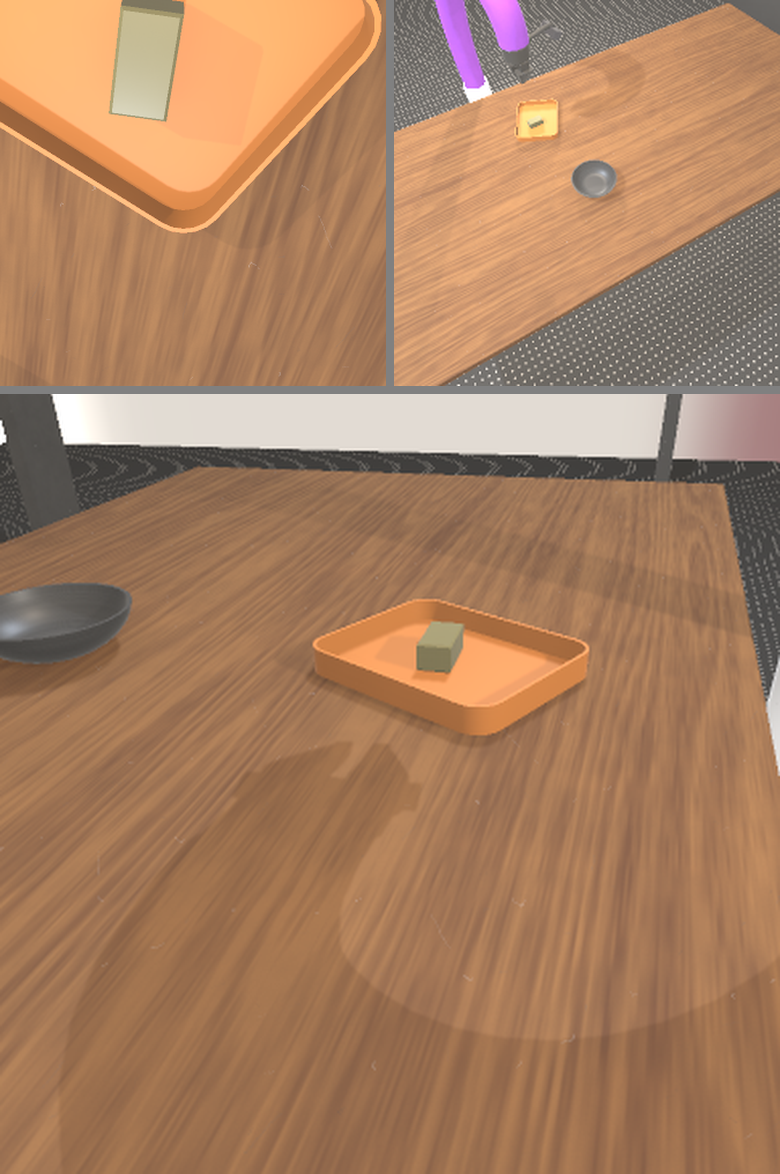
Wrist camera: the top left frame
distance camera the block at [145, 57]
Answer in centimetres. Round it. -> 27 cm
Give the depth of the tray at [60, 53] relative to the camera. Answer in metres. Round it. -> 0.29 m
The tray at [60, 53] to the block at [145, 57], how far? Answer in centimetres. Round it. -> 4 cm
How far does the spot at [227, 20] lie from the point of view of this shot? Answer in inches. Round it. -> 11 in
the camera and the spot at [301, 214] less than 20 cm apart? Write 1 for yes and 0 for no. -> 0
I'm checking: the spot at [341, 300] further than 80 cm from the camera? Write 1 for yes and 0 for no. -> 0
